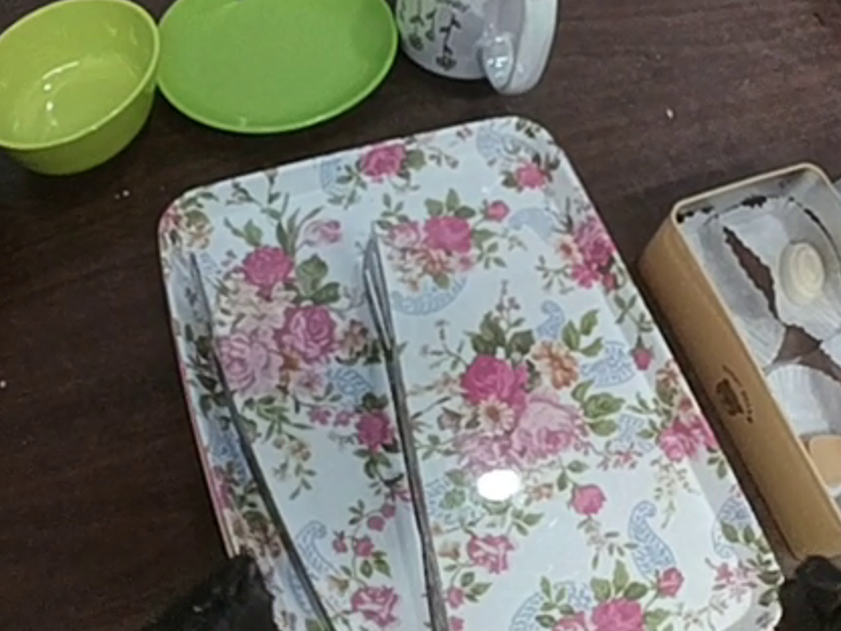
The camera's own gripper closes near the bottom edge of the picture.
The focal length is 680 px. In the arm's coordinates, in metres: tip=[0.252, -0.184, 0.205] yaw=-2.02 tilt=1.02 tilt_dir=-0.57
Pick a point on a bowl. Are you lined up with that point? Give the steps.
Bowl: pixel (65, 81)
Spot straight below the gripper: (435, 625)
Error right in the image ≈ -0.245 m
Error up in the image ≈ 0.254 m
Image right, in the arm's axes = (cos(yaw), sin(yaw)) = (cos(-2.02), sin(-2.02)) = (-0.434, -0.901)
Image up, in the arm's axes = (-sin(yaw), cos(yaw)) = (0.901, -0.434)
Move = error right * image right + error up * image up = -0.245 * (-0.434, -0.901) + 0.254 * (0.901, -0.434) = (0.335, 0.111) m
New position = tip + move = (0.252, -0.184) + (0.335, 0.111) = (0.587, -0.073) m
Length of the move = sqrt(0.335^2 + 0.111^2) = 0.353 m
Lined up (within 0.02 m)? 0.353 >= 0.02, so no
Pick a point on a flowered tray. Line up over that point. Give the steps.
Flowered tray: pixel (635, 607)
Spot straight below the gripper: (435, 625)
Error right in the image ≈ 0.087 m
Error up in the image ≈ 0.009 m
Image right, in the arm's axes = (cos(yaw), sin(yaw)) = (cos(-2.02), sin(-2.02)) = (-0.434, -0.901)
Image up, in the arm's axes = (-sin(yaw), cos(yaw)) = (0.901, -0.434)
Move = error right * image right + error up * image up = 0.087 * (-0.434, -0.901) + 0.009 * (0.901, -0.434) = (-0.030, -0.082) m
New position = tip + move = (0.252, -0.184) + (-0.030, -0.082) = (0.222, -0.266) m
Length of the move = sqrt((-0.030)^2 + (-0.082)^2) = 0.087 m
Lined up already (within 0.02 m)? 0.087 >= 0.02, so no
